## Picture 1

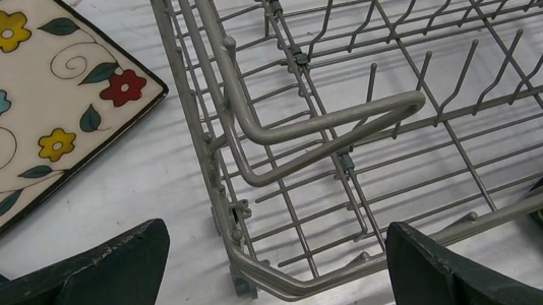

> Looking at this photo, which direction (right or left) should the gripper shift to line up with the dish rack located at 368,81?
right
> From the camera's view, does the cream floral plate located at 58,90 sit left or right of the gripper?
left
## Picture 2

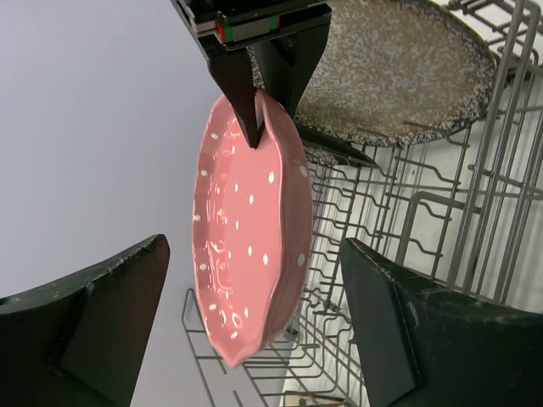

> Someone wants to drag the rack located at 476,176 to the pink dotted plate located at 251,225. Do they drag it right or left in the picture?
left
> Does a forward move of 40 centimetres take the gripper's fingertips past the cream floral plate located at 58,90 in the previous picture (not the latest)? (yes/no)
Yes
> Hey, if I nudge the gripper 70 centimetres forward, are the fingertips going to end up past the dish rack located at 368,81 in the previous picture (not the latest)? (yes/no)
Yes
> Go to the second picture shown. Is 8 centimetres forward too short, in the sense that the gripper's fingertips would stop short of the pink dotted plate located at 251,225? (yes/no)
No
